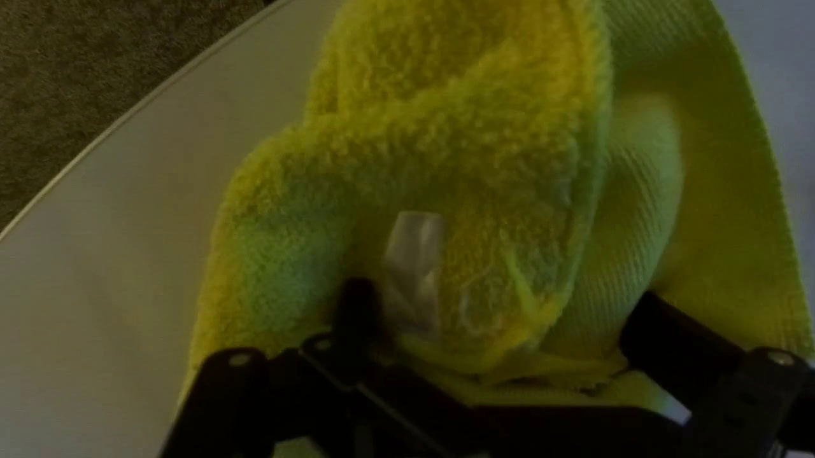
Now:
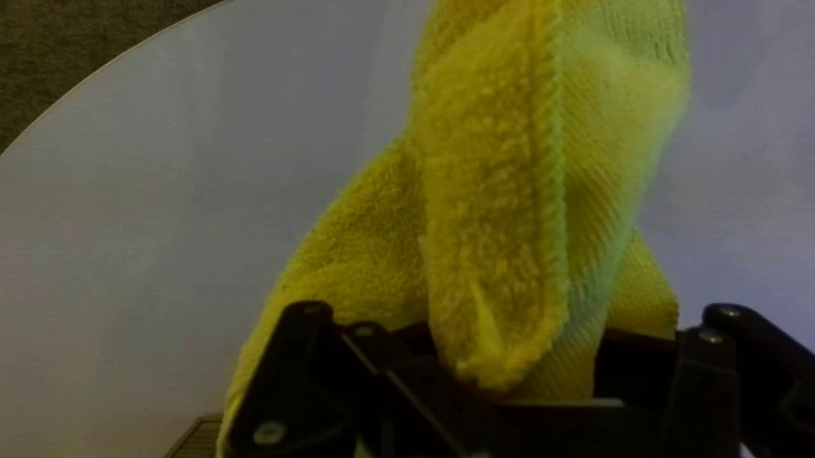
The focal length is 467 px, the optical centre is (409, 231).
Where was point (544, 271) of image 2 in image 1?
moved
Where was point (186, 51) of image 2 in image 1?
[63, 254]
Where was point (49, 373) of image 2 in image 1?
out of view
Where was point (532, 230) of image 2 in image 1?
moved
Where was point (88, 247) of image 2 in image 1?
out of view
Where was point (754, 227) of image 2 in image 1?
out of view
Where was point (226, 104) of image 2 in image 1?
[176, 339]
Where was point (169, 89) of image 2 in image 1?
[56, 332]
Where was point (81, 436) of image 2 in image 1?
out of view
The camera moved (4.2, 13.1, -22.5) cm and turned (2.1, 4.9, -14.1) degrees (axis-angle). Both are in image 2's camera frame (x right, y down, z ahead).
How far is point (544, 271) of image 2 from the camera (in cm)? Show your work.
Match in image 1: it moved, so can't triangulate
Estimated depth ≈ 11.2 cm
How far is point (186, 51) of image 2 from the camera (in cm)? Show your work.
Match in image 1: (63, 254)
Lens distortion: small
With the camera's turn undone = (63, 254) rotated by (-2.1, -4.9, 14.1) degrees = (1, 177)
Shift in x = 1 - 186 = -185 px
Pixels from centre = 1 - 409 = -408 px
Depth = (focal length × move right - pixels from centre × move ahead) / shift = (467 × 4.2 - (-408) × (-22.5)) / (-185) = (1961.4 - 9180) / (-185) = -7218.6 / (-185) = 39.0 cm
